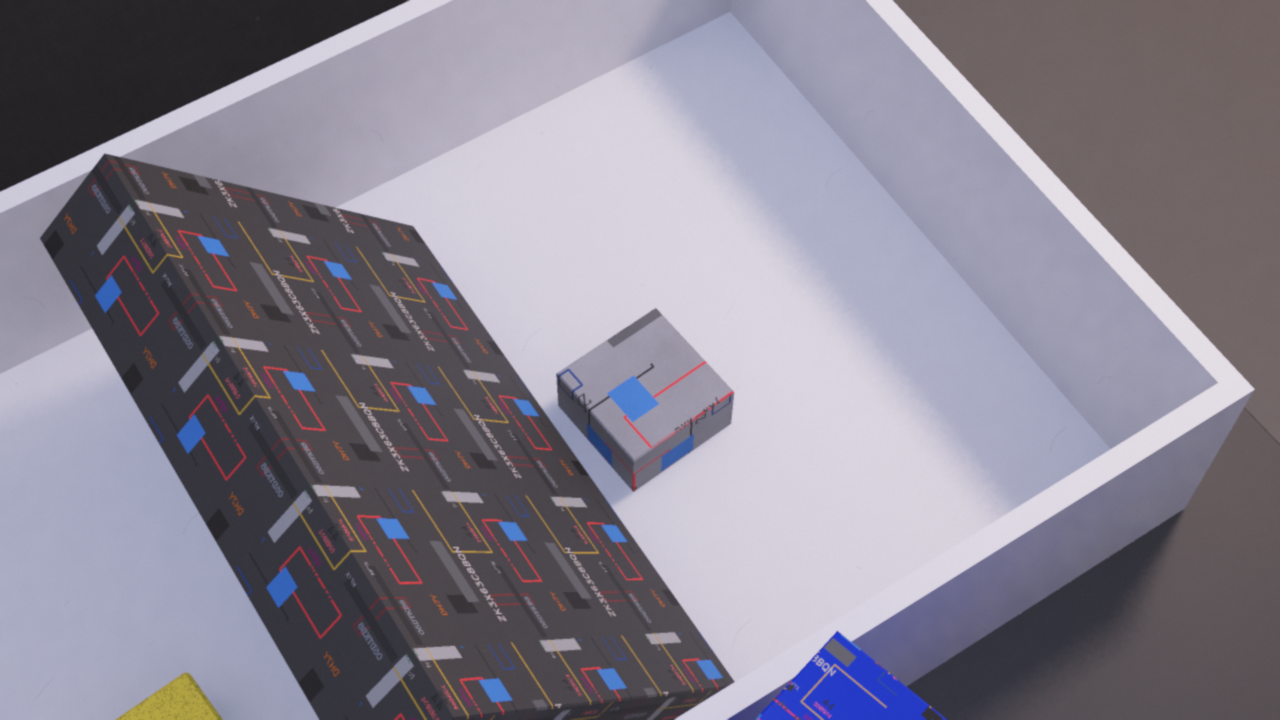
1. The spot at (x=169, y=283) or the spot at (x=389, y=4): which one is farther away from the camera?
spot at (x=389, y=4)
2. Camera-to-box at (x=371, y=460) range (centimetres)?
76.6
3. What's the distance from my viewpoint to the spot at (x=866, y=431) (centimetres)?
95.2
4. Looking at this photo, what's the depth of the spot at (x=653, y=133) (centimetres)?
104.8
